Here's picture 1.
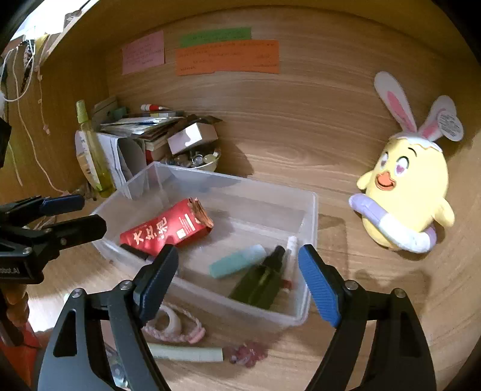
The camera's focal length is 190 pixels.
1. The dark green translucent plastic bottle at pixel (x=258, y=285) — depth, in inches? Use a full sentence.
The dark green translucent plastic bottle at pixel (x=258, y=285) appears at a camera distance of 7.0 inches.
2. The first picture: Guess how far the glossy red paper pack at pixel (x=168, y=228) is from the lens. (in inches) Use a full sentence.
The camera sees the glossy red paper pack at pixel (x=168, y=228) at a depth of 9.5 inches.
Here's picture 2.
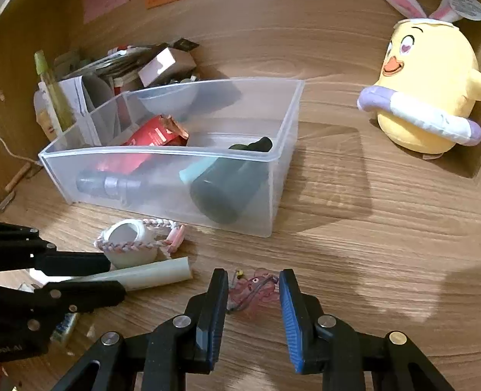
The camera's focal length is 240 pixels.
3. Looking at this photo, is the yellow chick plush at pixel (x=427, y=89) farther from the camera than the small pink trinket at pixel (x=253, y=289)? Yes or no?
yes
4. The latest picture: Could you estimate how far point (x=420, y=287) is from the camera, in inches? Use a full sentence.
Point (x=420, y=287) appears at a camera distance of 4.7 inches.
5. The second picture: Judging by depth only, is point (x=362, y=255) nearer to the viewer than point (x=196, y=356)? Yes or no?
no
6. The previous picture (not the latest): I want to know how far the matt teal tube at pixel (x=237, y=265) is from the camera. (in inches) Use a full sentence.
The z-distance from the camera to the matt teal tube at pixel (x=237, y=265) is 8.2 inches.
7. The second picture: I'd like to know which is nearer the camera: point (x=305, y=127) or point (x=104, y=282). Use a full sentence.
Between point (x=305, y=127) and point (x=104, y=282), the one closer to the camera is point (x=104, y=282).
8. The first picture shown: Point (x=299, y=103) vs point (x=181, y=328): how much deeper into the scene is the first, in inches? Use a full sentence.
Taking point (x=181, y=328) as the reference, point (x=299, y=103) is farther away by 4.9 inches.
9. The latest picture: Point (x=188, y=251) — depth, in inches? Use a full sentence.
The depth of point (x=188, y=251) is 6.7 inches.
